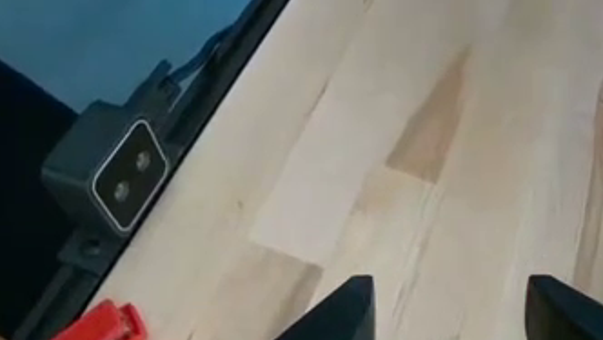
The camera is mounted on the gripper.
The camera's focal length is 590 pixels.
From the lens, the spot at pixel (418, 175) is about 32.5 cm away.
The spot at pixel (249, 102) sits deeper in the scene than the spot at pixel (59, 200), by 7.1 cm.
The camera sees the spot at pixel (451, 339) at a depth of 27.3 cm.
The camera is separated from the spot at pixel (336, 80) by 36.5 cm.
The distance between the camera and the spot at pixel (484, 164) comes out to 32.8 cm.
